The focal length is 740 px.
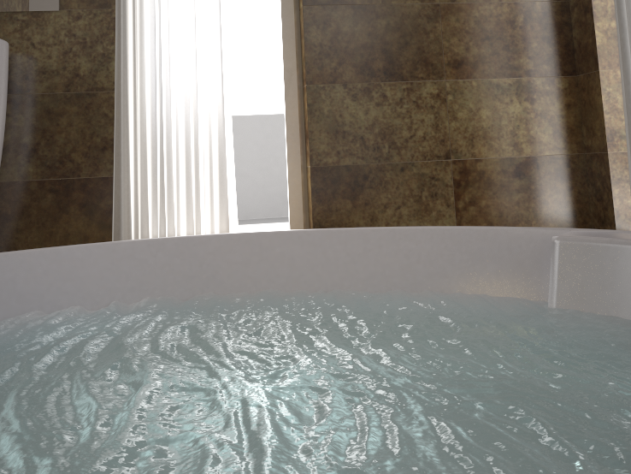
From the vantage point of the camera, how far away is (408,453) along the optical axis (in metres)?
0.81

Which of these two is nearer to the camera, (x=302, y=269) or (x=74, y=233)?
(x=302, y=269)

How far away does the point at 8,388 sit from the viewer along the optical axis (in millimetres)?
1107

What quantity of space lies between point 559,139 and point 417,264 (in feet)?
6.29

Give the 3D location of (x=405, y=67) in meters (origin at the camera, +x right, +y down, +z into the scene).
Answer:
(0.41, -0.75, 3.25)

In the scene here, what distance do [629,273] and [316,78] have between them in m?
2.05

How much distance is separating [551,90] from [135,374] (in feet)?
8.94

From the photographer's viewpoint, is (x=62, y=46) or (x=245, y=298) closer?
(x=245, y=298)

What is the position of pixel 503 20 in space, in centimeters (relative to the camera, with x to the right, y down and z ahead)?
(87, -98, 329)

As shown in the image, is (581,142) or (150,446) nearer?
(150,446)

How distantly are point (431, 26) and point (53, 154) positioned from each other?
5.69 ft

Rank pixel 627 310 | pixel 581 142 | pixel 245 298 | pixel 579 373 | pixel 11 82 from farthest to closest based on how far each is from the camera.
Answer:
pixel 581 142 → pixel 11 82 → pixel 245 298 → pixel 627 310 → pixel 579 373

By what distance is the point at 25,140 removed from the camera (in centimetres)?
306

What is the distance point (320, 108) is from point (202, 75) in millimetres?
533

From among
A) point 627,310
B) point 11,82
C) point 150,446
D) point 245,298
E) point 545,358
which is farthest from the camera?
point 11,82

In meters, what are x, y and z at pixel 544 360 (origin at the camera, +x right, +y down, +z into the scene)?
(0.33, 0.17, 1.13)

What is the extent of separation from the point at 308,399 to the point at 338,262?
819 mm

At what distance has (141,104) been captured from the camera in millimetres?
3056

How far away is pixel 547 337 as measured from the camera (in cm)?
126

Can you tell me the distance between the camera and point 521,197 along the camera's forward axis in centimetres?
337

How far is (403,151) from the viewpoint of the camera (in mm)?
3280

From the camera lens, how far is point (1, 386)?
43.7 inches

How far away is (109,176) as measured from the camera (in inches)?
123
